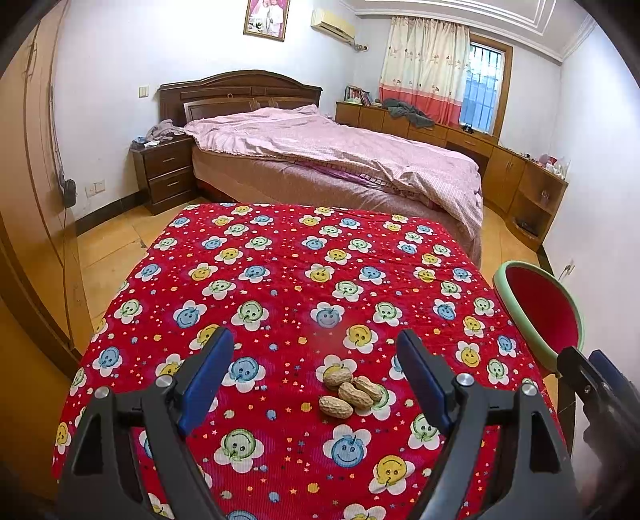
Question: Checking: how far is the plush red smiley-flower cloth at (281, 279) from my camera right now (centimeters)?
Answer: Its depth is about 31.2 centimeters.

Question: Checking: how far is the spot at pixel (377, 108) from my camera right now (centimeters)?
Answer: Its depth is about 286.5 centimeters.

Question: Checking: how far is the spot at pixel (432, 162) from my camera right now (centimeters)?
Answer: Its depth is about 129.6 centimeters.

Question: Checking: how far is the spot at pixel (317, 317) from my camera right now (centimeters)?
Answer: Its depth is about 27.0 centimeters.

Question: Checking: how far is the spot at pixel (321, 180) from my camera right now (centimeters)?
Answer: Its depth is about 104.3 centimeters.

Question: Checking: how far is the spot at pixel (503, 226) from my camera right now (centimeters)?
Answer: Its depth is about 208.9 centimeters.

